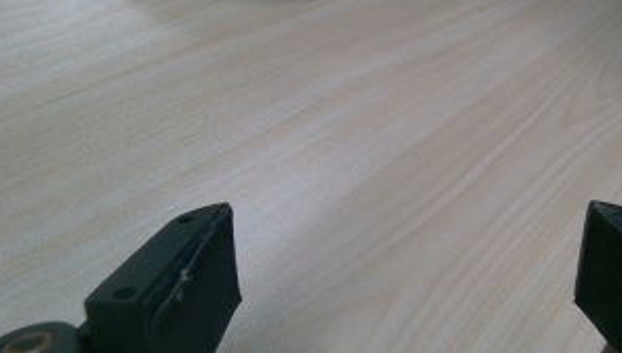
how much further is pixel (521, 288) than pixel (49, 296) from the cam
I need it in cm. 3.5 centimeters.
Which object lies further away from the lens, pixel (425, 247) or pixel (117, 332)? Pixel (425, 247).
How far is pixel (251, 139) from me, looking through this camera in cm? 17.4 centimeters.
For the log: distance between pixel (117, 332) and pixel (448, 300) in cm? 12.0 centimeters.
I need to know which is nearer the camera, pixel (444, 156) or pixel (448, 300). Pixel (448, 300).
